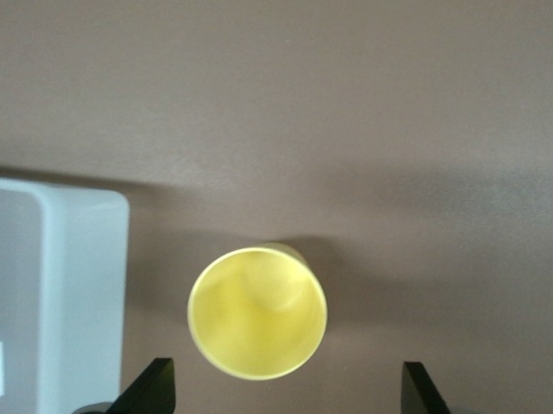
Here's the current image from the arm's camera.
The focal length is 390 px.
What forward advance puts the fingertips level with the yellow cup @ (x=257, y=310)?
13.1 centimeters
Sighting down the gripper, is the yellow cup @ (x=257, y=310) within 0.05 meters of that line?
yes
